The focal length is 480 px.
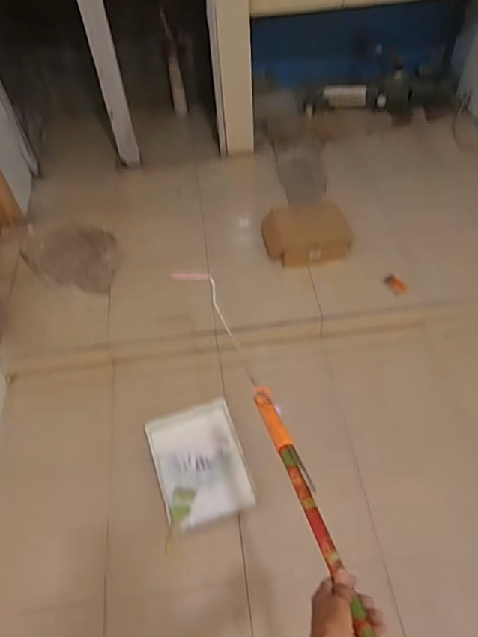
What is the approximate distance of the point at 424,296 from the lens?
1.849 m

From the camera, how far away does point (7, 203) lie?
2025 mm

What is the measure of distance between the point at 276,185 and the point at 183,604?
1.728 meters

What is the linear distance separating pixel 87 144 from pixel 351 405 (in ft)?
6.320

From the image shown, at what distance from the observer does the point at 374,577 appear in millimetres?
1342

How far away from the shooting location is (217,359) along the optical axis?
68.24 inches

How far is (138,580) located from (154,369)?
676mm

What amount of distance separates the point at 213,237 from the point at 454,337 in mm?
1010

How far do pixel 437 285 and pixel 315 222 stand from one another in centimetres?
54.2

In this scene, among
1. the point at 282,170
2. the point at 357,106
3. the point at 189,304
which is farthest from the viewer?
the point at 357,106

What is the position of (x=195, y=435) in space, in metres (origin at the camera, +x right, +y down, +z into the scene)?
(-0.143, 0.382, 1.557)

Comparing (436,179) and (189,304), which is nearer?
(189,304)

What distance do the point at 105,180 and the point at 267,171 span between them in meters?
0.792

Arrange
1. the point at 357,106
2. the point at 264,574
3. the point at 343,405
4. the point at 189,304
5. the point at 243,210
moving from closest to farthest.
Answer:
1. the point at 264,574
2. the point at 343,405
3. the point at 189,304
4. the point at 243,210
5. the point at 357,106

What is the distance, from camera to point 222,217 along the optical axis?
2061 millimetres

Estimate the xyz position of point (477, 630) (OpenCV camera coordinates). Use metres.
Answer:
(0.712, 0.931, 1.427)

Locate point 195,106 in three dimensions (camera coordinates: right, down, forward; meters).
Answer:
(-0.243, -1.198, 2.698)

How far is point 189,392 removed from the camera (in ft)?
5.541

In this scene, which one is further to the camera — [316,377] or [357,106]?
[357,106]

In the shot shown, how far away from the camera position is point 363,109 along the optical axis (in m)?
2.615

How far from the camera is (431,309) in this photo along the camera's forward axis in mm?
1829

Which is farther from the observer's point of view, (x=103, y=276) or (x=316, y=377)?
(x=103, y=276)

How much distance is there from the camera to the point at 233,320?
5.874 ft
